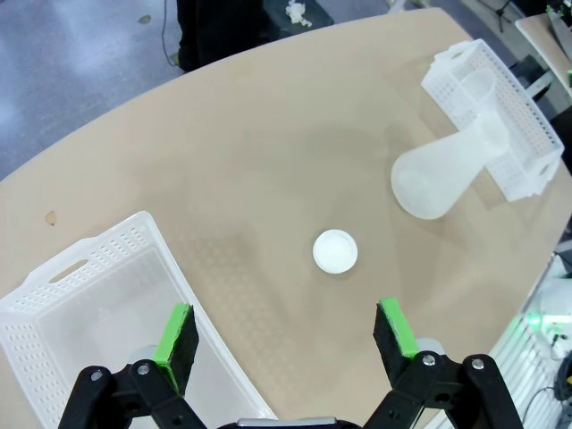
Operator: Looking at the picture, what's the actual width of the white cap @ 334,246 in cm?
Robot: 5.5 centimeters wide.
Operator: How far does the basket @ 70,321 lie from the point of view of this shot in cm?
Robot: Maybe 29.8 centimeters.
